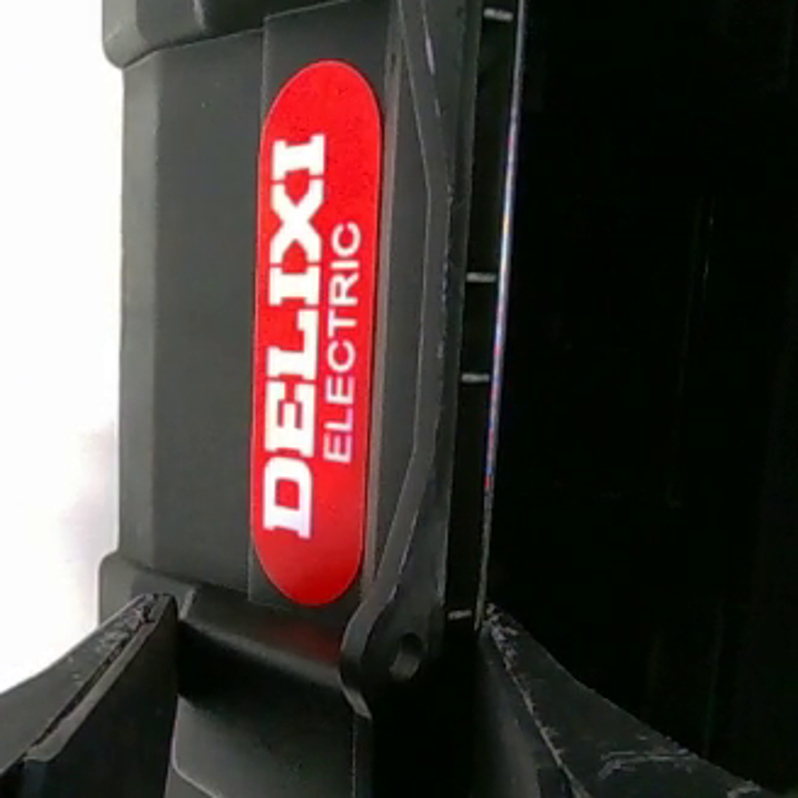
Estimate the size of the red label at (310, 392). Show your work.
Physical size ≈ 7.6 cm
Edge pixels: (301, 602), (325, 62)
Size in the image = √((325 - 301)² + (602 - 62)²) = 541 px
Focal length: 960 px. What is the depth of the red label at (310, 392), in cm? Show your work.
Distance from the camera = focal length · physical size / size in the image = 960 · 7.6 / 541 = 13.5 cm
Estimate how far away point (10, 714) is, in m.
0.096
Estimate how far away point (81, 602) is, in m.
0.330
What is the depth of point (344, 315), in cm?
13.3
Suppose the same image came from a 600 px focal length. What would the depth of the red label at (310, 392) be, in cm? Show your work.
Distance from the camera = focal length · physical size / size in the image = 600 · 7.6 / 541 = 8.4 cm
